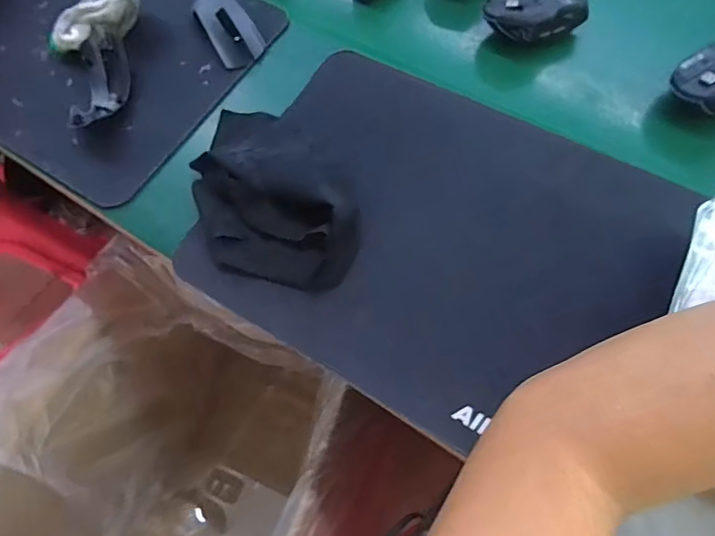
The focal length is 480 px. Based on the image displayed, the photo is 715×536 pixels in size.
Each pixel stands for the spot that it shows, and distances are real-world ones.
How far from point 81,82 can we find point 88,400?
16.38 inches

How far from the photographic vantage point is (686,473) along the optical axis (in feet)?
0.678

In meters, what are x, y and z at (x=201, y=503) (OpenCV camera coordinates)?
(-0.295, 0.446, 1.008)

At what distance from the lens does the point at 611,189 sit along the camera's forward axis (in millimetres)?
410

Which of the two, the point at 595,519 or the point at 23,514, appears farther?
the point at 23,514

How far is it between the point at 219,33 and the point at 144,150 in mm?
153

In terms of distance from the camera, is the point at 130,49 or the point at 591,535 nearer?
the point at 591,535

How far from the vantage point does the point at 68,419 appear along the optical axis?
66.9 centimetres

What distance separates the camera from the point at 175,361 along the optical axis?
90.6cm

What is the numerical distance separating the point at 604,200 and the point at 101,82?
537mm

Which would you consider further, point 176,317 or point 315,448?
point 176,317

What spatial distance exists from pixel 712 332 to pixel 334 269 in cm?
27.3

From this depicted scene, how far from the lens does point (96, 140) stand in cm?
51.5

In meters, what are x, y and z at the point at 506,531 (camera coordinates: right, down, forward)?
(0.059, 0.101, 0.195)

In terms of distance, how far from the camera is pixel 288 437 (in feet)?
3.468

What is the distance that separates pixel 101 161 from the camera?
0.506m

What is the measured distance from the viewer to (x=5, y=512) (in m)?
0.638

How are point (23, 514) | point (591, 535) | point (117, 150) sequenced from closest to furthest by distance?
point (591, 535), point (117, 150), point (23, 514)

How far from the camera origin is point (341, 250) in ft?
1.344

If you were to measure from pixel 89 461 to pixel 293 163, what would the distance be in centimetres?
57.7

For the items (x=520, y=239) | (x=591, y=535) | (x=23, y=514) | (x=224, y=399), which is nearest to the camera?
(x=591, y=535)

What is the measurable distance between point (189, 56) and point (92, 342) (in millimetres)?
401

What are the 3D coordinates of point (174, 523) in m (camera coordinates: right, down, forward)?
(-0.345, 0.483, 1.015)
